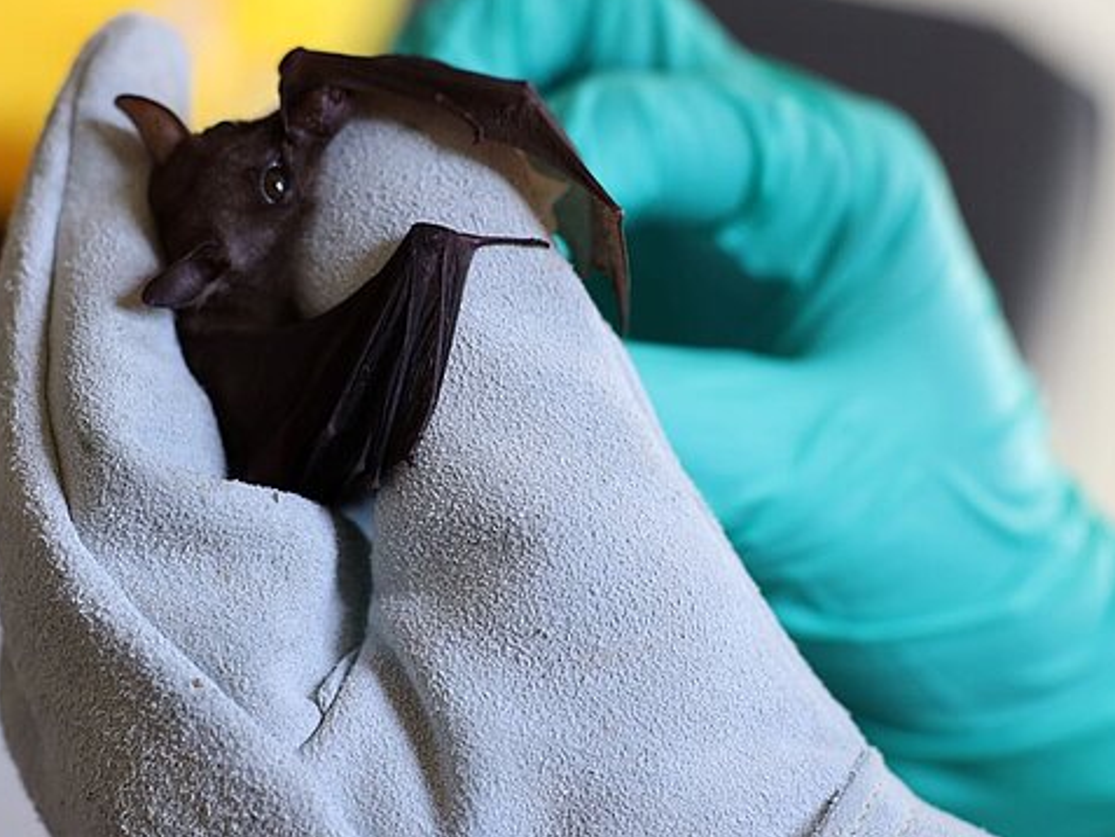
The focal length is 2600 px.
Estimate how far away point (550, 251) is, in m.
0.35
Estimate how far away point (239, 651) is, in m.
0.33
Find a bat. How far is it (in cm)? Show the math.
Position in the image: (391, 321)
Endpoints: (227, 471), (461, 73)
Apparent size = √((461 − 227)² + (471 − 73)²) = 462 px
Real size ≈ 6.3 cm
Depth = focal length × real size / apparent size = 2600 × 6.3 / 462 = 35.5 cm
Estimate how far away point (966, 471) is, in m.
0.44
